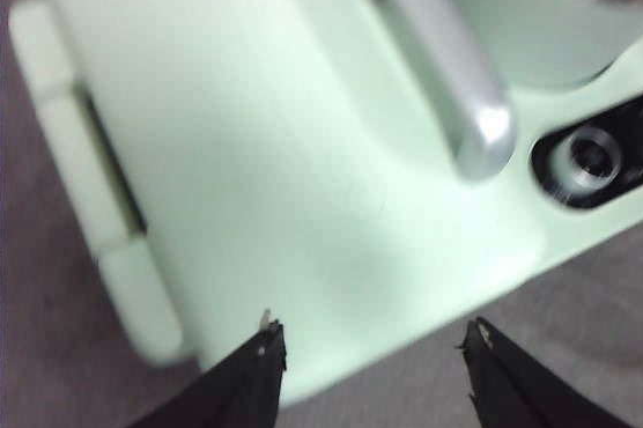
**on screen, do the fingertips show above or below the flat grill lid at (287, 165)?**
below

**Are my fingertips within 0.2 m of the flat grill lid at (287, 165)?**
yep

